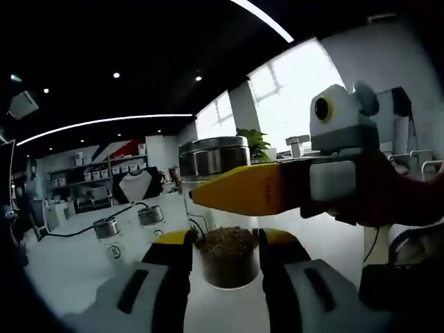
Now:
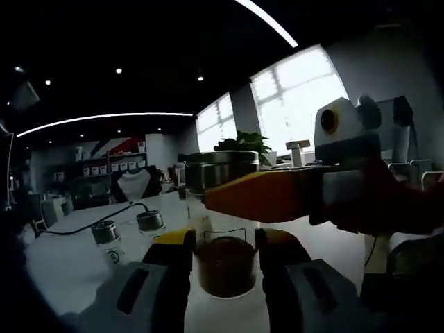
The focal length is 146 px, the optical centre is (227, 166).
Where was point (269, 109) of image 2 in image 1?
[267, 106]
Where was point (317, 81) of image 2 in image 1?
[314, 75]
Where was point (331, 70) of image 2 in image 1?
[328, 64]
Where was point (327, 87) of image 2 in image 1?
[324, 81]
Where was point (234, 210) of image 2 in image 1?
moved
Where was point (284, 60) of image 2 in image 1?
[281, 55]
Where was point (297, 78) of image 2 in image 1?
[294, 73]
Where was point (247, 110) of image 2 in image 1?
[246, 108]
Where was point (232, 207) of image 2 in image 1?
moved
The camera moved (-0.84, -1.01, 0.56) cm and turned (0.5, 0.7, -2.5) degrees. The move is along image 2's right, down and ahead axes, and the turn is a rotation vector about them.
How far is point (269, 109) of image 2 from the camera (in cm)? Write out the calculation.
In image 1: (267, 106)
Lens distortion: too large to triangulate
Estimated depth ≈ 246.1 cm
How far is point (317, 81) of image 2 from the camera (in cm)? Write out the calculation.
In image 1: (314, 75)
Lens distortion: too large to triangulate
Estimated depth ≈ 170.5 cm
